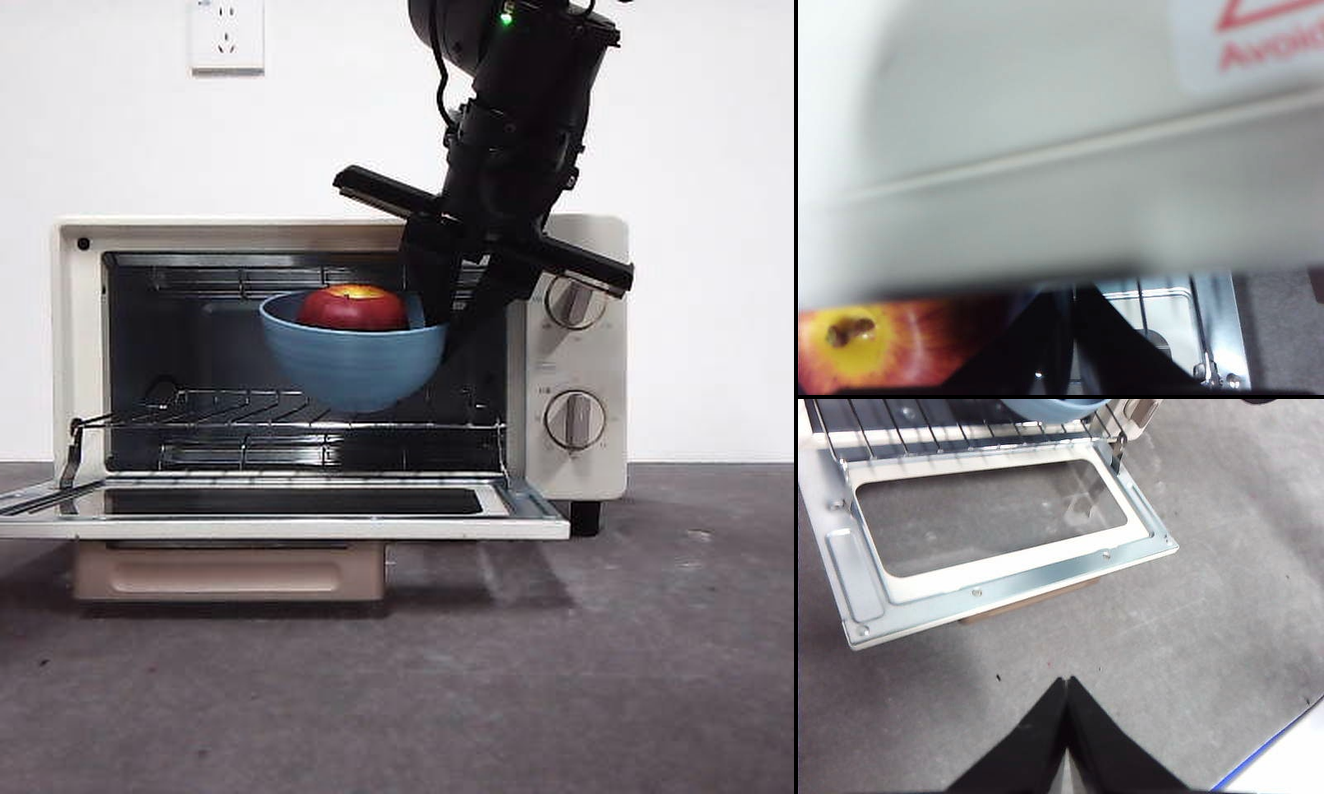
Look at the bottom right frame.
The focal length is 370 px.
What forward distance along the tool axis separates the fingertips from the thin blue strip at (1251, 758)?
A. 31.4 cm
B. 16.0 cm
B. 16.0 cm
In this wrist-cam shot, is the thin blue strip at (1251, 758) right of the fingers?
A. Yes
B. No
A. Yes
